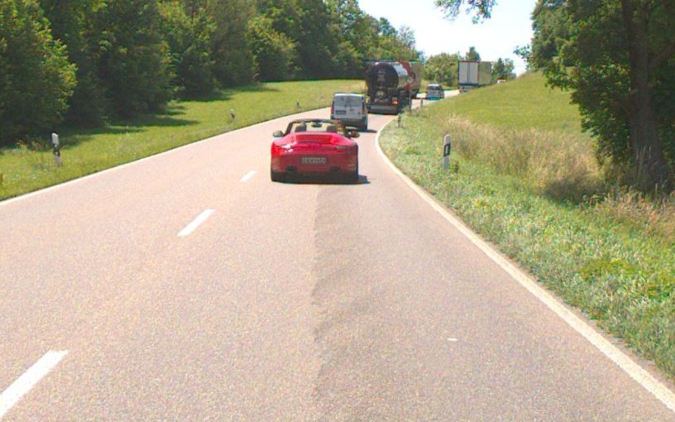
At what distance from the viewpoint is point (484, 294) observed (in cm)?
1108

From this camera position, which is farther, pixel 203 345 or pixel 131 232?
pixel 131 232

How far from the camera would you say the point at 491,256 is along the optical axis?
557 inches

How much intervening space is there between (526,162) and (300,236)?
65.4 ft

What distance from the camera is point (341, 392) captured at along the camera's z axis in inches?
289

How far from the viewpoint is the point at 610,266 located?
11071 millimetres

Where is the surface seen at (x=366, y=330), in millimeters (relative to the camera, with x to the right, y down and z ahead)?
(206, 787, 9370)

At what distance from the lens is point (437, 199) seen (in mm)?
22704

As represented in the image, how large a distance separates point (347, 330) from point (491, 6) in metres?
23.5

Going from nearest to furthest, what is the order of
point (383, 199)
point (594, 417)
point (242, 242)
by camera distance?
point (594, 417) < point (242, 242) < point (383, 199)

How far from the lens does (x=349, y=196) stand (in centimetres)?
2346

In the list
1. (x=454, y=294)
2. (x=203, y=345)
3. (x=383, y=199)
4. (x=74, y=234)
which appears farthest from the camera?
(x=383, y=199)

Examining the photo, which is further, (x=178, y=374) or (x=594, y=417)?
(x=178, y=374)

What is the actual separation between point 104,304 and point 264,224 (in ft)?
24.0

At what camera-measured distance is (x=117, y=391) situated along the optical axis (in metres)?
7.43

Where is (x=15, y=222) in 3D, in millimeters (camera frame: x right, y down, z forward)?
(-4439, 137, 18481)

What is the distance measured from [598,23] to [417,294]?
19.5m

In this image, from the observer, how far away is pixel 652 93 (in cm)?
2889

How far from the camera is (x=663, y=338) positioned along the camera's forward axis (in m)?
8.47

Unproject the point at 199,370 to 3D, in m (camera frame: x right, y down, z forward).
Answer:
(-0.81, 0.89, 7.96)

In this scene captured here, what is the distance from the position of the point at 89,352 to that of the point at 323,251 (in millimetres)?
6235

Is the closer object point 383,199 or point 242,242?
point 242,242

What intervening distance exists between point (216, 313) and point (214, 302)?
42 centimetres
